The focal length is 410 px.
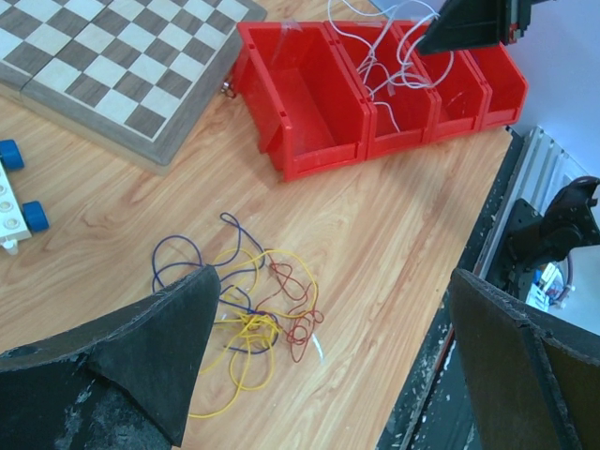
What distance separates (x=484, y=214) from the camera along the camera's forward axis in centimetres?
61.8

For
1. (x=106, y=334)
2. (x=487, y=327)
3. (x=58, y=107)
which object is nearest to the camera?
(x=106, y=334)

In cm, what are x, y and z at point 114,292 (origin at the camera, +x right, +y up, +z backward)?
(-17.0, -6.3, -38.8)

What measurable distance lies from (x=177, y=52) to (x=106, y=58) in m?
0.077

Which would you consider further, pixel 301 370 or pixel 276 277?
pixel 276 277

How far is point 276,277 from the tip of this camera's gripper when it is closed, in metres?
0.307

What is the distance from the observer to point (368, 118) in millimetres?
491

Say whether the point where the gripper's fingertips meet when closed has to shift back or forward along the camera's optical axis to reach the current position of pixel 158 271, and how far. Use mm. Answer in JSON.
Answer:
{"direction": "forward", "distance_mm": 258}

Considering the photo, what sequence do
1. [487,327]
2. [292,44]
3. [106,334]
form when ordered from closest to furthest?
[106,334]
[487,327]
[292,44]

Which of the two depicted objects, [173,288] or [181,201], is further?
[181,201]

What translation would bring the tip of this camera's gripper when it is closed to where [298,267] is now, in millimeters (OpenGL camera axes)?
(-12, -30, -316)

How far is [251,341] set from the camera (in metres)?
0.415

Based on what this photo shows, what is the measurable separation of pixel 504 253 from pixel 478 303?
0.538 m

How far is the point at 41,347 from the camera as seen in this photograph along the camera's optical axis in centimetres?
8.2

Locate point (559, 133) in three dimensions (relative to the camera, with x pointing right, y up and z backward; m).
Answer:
(0.510, 0.180, -0.752)

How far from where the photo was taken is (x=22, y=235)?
361 mm

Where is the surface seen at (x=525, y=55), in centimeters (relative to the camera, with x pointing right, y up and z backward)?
(40.6, 30.5, -69.4)

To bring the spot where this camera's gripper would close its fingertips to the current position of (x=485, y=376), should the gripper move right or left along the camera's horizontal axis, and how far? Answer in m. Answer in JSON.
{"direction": "right", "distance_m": 0.040}

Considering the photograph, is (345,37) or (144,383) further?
(345,37)

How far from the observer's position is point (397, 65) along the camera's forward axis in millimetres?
573

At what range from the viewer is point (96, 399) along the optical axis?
0.251ft

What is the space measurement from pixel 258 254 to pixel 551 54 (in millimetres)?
623

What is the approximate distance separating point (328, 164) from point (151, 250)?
22.3 cm

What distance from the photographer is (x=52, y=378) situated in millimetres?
65

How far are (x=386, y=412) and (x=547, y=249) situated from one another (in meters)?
0.322

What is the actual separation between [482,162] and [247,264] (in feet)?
1.473

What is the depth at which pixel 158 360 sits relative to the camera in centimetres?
10.2
